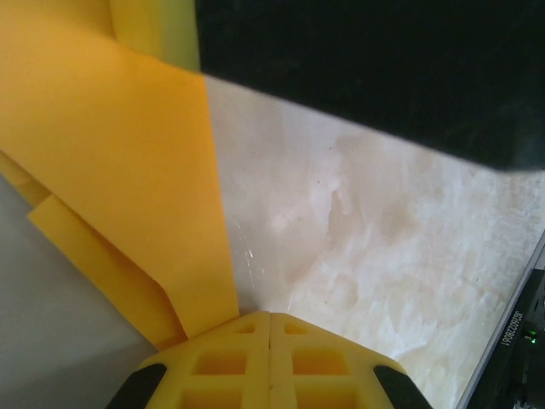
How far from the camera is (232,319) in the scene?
0.084m

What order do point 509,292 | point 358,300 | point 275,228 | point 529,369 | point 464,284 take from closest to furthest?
1. point 275,228
2. point 358,300
3. point 464,284
4. point 529,369
5. point 509,292

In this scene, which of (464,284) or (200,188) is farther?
(464,284)

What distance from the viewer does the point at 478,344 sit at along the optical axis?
0.767 ft

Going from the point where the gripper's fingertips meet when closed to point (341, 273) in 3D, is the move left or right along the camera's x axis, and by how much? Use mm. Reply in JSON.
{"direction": "right", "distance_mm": 26}

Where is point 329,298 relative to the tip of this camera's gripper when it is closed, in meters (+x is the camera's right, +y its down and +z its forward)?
(0.021, -0.003, 0.022)

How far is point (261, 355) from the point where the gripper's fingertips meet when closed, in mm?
28

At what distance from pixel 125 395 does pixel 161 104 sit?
0.174 feet

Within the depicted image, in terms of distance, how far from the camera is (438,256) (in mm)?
174

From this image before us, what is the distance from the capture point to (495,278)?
0.809 ft

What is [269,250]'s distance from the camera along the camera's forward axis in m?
0.095

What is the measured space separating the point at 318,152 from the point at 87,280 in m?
0.072

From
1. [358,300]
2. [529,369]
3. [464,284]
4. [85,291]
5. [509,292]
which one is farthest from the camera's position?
[509,292]

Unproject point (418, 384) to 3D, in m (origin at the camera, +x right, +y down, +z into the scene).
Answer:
(0.079, 0.092, 0.172)

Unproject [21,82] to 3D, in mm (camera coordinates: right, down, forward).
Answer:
(-39, -20, 53)

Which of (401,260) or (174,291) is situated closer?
(174,291)

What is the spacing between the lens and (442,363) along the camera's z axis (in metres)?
0.192

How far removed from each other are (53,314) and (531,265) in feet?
1.314

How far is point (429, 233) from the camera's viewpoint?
6.43 inches

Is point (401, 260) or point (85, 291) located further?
point (401, 260)

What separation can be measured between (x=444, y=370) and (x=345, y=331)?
11.5 centimetres

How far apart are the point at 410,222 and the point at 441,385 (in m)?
0.114

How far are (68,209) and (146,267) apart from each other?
0.061 ft

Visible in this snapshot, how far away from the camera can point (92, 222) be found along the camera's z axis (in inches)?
2.41

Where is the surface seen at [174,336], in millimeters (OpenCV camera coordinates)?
(-21, 29, 75)

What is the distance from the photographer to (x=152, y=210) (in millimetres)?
68

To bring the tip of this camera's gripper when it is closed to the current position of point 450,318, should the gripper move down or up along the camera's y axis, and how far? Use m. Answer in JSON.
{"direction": "down", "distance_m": 0.030}
